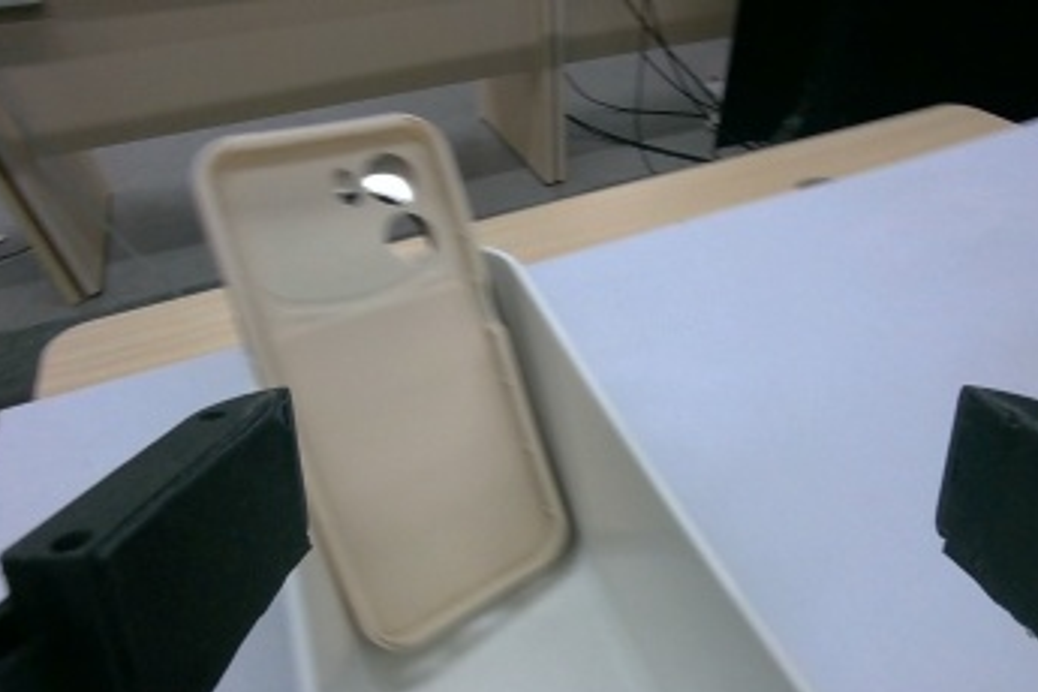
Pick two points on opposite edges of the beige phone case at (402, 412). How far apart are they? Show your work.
Real span ≈ 17.7 cm
Opposite edges: (307, 128), (469, 613)
Span in pixels = √((469 - 307)² + (613 - 128)²) = 511 px
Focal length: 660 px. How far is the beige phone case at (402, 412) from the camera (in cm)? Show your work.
Depth = focal length × real span / span in pixels = 660 × 17.7 / 511 = 22.9 cm
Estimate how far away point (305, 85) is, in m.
1.464
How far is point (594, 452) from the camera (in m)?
0.212
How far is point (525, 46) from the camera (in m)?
1.612
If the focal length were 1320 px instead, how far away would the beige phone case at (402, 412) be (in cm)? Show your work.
Depth = focal length × real span / span in pixels = 1320 × 17.7 / 511 = 45.7 cm
